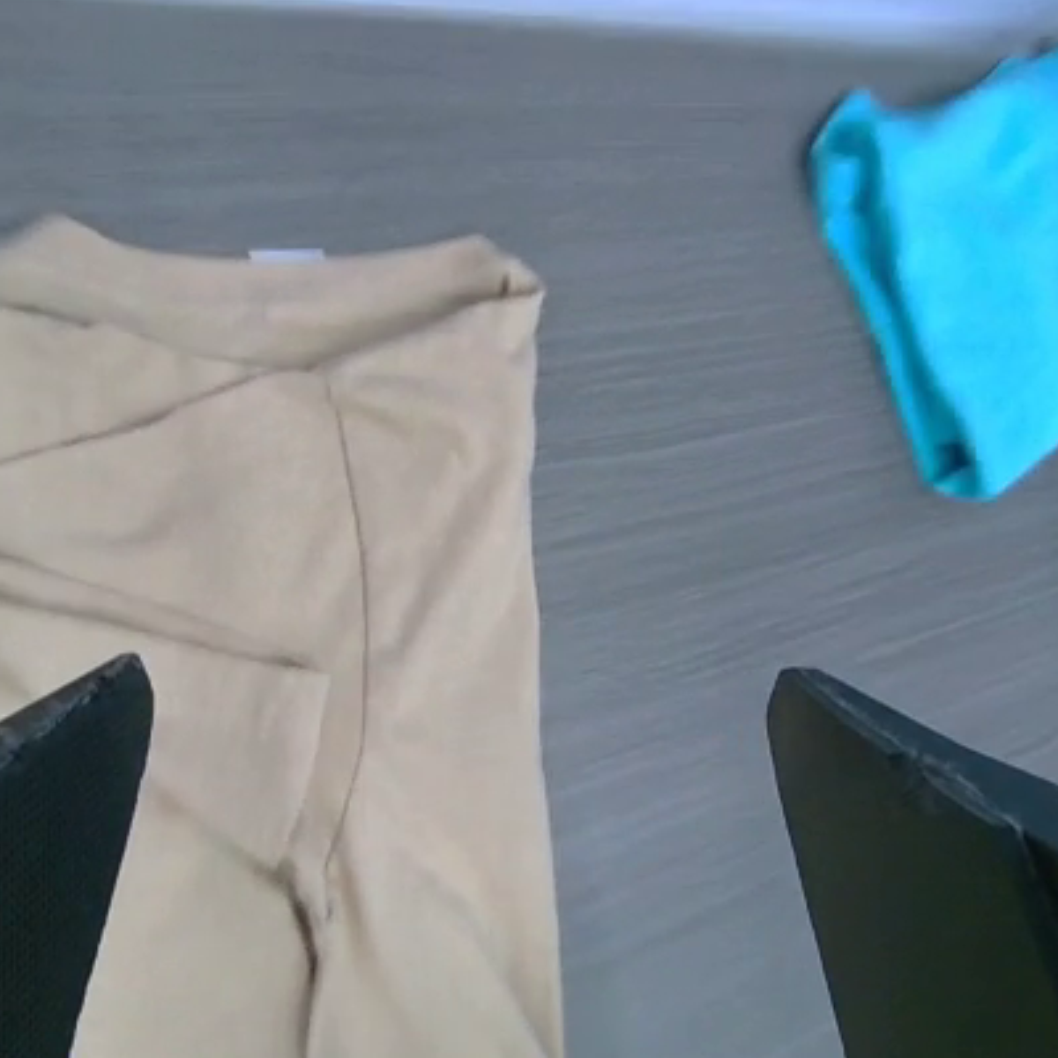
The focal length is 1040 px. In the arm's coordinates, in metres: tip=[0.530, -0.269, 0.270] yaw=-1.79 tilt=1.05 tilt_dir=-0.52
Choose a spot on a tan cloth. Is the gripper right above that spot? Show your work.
Tan cloth: at (239, 472)
Spot straight below the gripper: (150, 664)
Gap right in the image ≈ 0.028 m
Gap up in the image ≈ 0.071 m
Image right, in the arm's axes = (cos(yaw), sin(yaw)) = (cos(-1.79), sin(-1.79)) = (-0.217, -0.976)
Image up, in the arm's axes = (-sin(yaw), cos(yaw)) = (0.976, -0.217)
Move = gap right × image right + gap up × image up = 0.028 × (-0.217, -0.976) + 0.071 × (0.976, -0.217) = (0.063, -0.043) m
Target = tip + move = (0.530, -0.269) + (0.063, -0.043) = (0.593, -0.312) m
Length of the move = √(0.063² + (-0.043)²) = 0.076 m
Lined up (within 0.02 m)? 0.076 ≥ 0.02, so no
